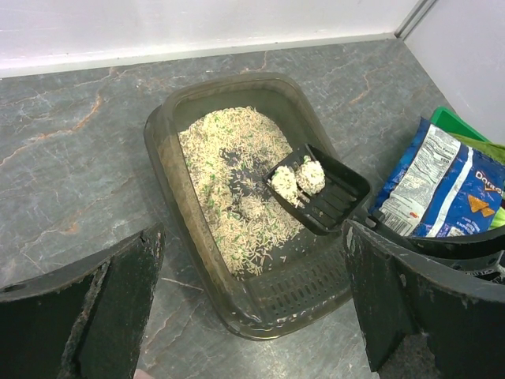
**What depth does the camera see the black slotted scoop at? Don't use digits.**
thirty-eight centimetres

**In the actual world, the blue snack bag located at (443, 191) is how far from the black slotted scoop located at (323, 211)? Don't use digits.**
twenty-six centimetres

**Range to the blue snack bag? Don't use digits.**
fifty-one centimetres

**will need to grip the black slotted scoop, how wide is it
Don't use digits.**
eleven centimetres

